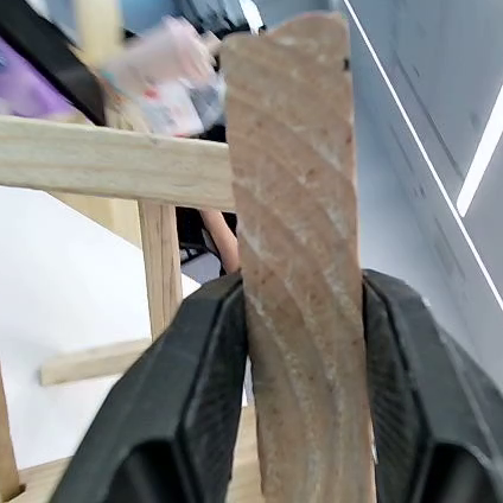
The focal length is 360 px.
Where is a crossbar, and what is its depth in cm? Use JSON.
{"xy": [58, 152], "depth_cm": 10.8}
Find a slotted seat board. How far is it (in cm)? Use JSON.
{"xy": [292, 172], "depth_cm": 8.0}
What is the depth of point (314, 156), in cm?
8.0
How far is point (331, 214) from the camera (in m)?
0.079
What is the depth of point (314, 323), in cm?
8.0
